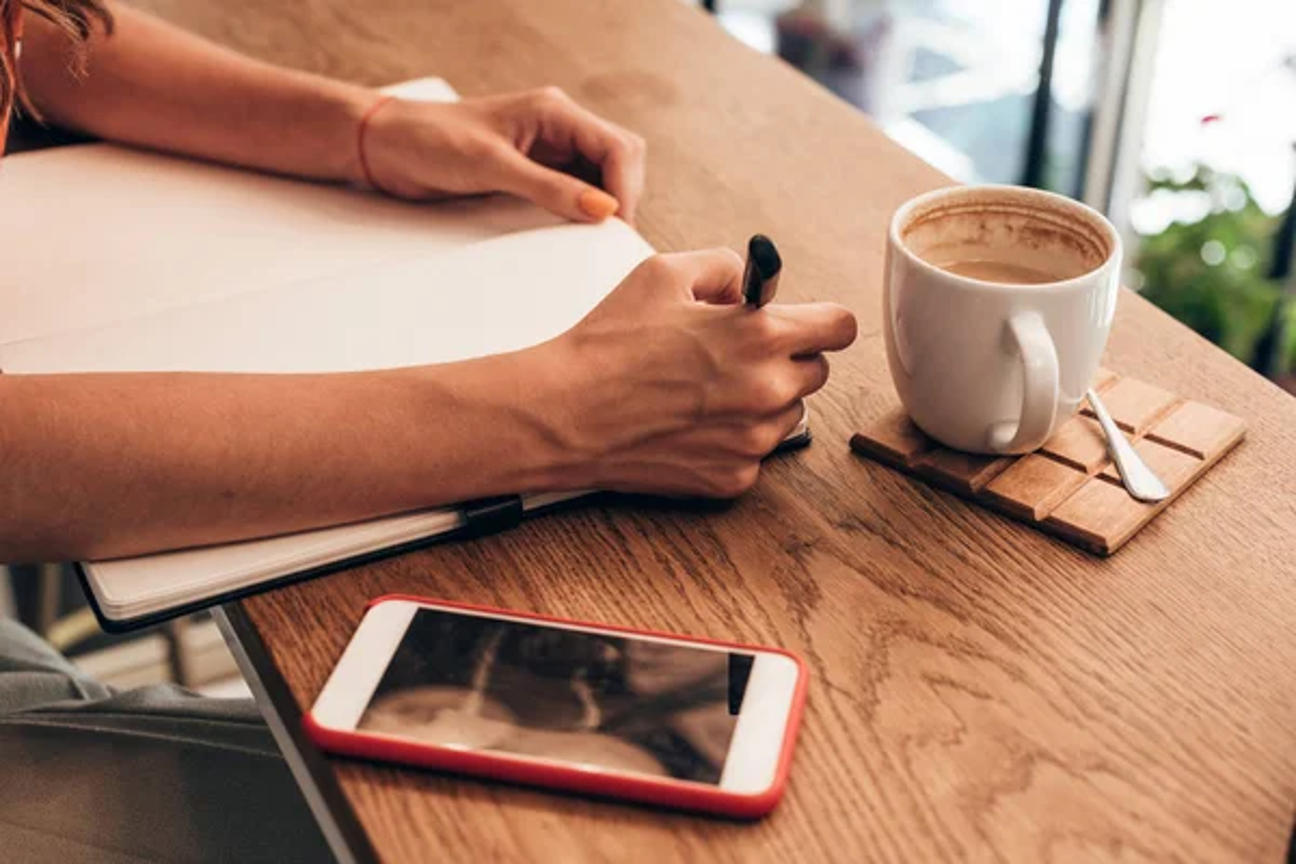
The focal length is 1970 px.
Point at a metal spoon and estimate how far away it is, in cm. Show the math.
Location: (1128, 459)
Endpoints: (1085, 392), (1156, 502)
Apparent size = sqrt((1156 - 1085)^2 + (502 - 392)^2) = 131 px
True size ≈ 4.6 cm
Depth = focal length * true size / apparent size = 1970 * 4.6 / 131 = 69.2 cm
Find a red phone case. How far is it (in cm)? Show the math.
Location: (575, 776)
Endpoints: (303, 724), (791, 759)
Apparent size = sqrt((791 - 303)^2 + (759 - 724)^2) = 489 px
True size ≈ 14.4 cm
Depth = focal length * true size / apparent size = 1970 * 14.4 / 489 = 58.0 cm
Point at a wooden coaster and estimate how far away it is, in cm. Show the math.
Location: (1072, 465)
Endpoints: (856, 452), (1240, 439)
Apparent size = sqrt((1240 - 856)^2 + (452 - 439)^2) = 384 px
True size ≈ 13.5 cm
Depth = focal length * true size / apparent size = 1970 * 13.5 / 384 = 69.3 cm
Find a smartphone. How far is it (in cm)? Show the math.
Location: (564, 705)
Endpoints: (331, 679), (793, 735)
Apparent size = sqrt((793 - 331)^2 + (735 - 679)^2) = 465 px
True size ≈ 14.1 cm
Depth = focal length * true size / apparent size = 1970 * 14.1 / 465 = 59.7 cm
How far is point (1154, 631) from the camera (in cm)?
63.2
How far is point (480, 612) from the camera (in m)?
0.634
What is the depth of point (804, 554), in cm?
66.9
